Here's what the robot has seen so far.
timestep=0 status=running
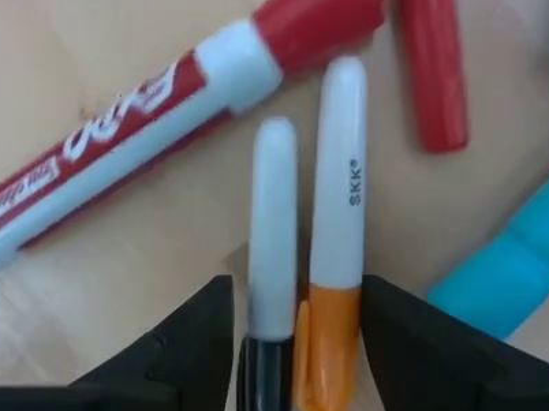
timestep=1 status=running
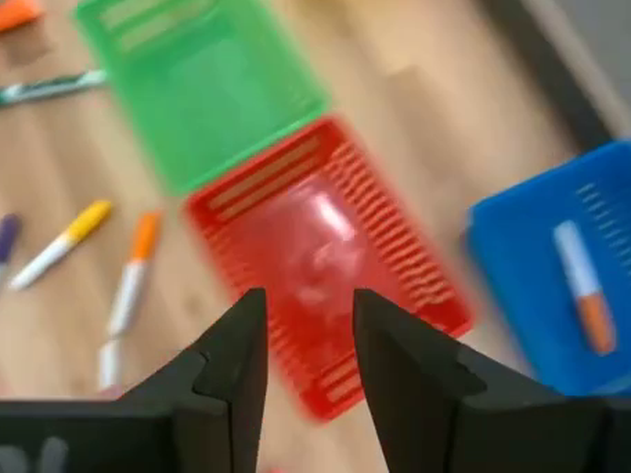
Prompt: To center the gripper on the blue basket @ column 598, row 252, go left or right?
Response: right

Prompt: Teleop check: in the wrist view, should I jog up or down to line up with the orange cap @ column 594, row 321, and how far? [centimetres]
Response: down: 10.7 centimeters

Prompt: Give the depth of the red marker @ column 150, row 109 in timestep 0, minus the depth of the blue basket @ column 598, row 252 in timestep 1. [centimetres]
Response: -21.6 centimeters

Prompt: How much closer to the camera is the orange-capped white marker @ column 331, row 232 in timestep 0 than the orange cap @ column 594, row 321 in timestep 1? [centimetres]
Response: 19.7 centimeters

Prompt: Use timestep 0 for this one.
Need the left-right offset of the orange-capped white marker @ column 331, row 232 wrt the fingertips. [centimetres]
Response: right: 0.6 centimeters

